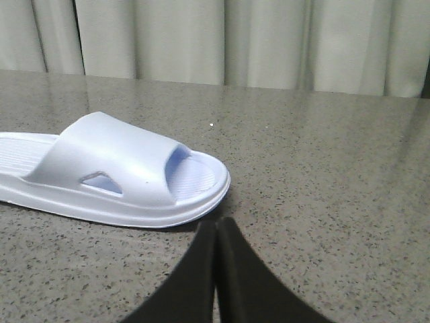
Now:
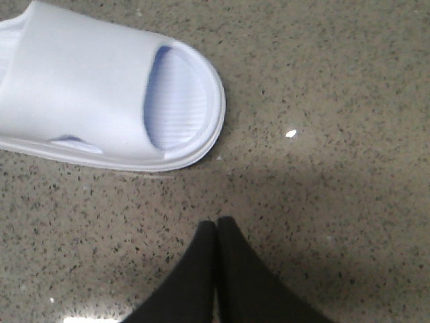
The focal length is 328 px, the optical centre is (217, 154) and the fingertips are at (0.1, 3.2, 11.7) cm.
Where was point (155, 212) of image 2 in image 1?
[156, 260]
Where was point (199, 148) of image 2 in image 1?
[206, 199]
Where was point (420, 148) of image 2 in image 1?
[407, 233]
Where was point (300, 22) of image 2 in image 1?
[286, 162]
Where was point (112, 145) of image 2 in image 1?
[135, 183]
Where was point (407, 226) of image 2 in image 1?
[418, 287]
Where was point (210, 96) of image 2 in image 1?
[218, 172]
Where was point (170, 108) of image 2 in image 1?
[184, 184]
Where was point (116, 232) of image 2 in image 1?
[112, 273]
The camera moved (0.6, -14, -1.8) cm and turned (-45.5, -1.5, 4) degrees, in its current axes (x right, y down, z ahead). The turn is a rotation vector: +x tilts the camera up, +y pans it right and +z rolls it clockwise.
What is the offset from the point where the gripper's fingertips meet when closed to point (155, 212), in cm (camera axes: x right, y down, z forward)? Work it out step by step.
Match in image 1: (156, 260)
Lens distortion: small
Without the rotation = (156, 260) rotated by (45.5, 1.5, -4) degrees = (159, -13)
Parallax in y = -13 - 212 = -225 px
Pixels from centre = -13 - 154 = -167 px
Depth = (focal length * move down - pixels from centre * move ahead) / parallax = (328 * (-14) - (-167) * (-1.8)) / (-225) = (-4592 - 300.6) / (-225) = -4892.6 / (-225) = 21.7 cm
Right of the camera = (x - centre x) * depth / focal length = (155 - 217) * 21.7 / 328 = -4.1 cm
Down from the camera = (y - centre y) * depth / focal length = (212 - 154) * 21.7 / 328 = 3.8 cm
From the fingertips = (right, down, depth) - fingertips = (-4.1, 3.8, 21.7) - (0.1, 3.2, 11.7) = (-4.2, 0.6, 10.0) cm
Is that point where the fingertips would close? no
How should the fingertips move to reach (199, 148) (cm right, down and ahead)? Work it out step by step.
Match in image 1: (206, 199)
Lens distortion: small
Without the rotation = (206, 199) rotated by (45.5, 1.5, -4) degrees = (206, -98)
Parallax in y = -98 - 148 = -246 px
Pixels from centre = -98 - 154 = -252 px
Depth = (focal length * move down - pixels from centre * move ahead) / parallax = (328 * (-14) - (-252) * (-1.8)) / (-246) = (-4592 - 453.6) / (-246) = -5045.6 / (-246) = 20.5 cm
Right of the camera = (x - centre x) * depth / focal length = (199 - 217) * 20.5 / 328 = -1.1 cm
Down from the camera = (y - centre y) * depth / focal length = (148 - 154) * 20.5 / 328 = -0.4 cm
From the fingertips = (right, down, depth) - fingertips = (-1.1, -0.4, 20.5) - (0.1, 3.2, 11.7) = (-1.2, -3.6, 8.8) cm
Is that point where the fingertips would close? no
